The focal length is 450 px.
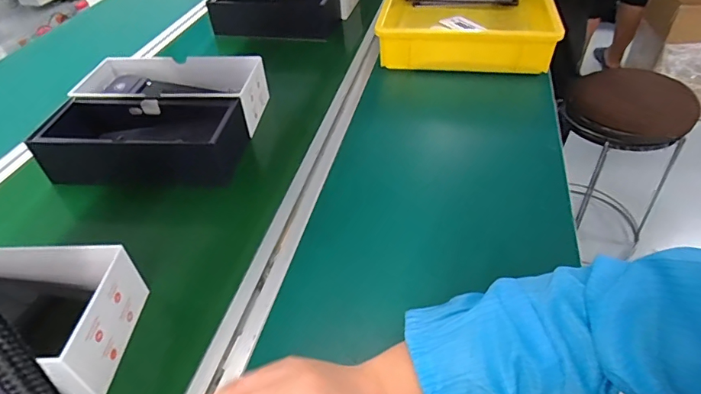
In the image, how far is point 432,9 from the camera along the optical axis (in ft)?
3.208

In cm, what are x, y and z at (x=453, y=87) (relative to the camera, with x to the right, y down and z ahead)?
(16.5, -17.6, 72.5)

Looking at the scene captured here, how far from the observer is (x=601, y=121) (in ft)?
3.479

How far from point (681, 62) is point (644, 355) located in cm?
170.3

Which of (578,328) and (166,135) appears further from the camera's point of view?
(166,135)

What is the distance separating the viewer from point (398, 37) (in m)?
0.733

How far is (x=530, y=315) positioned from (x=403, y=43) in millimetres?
526

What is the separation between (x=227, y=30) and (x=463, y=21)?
0.486 meters

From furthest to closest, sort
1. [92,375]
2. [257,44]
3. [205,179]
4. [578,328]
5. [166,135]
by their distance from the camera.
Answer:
[257,44] → [166,135] → [205,179] → [92,375] → [578,328]

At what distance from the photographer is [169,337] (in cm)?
46.7

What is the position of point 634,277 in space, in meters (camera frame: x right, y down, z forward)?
(0.196, 0.056, 0.313)

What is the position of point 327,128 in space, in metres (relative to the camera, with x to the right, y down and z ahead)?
(-0.034, -0.105, 0.691)

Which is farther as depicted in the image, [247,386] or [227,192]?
[227,192]

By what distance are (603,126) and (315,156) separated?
775mm

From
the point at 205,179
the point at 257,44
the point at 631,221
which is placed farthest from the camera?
the point at 631,221

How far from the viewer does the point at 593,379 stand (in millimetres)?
335

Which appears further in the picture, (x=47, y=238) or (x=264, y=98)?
(x=47, y=238)

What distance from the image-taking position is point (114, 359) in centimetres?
41.0

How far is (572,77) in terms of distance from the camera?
4.042 ft

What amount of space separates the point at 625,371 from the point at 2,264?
1.800 ft

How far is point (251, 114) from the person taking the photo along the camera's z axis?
26.40 inches

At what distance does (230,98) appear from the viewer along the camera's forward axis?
2.054ft

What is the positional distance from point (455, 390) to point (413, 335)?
51 mm
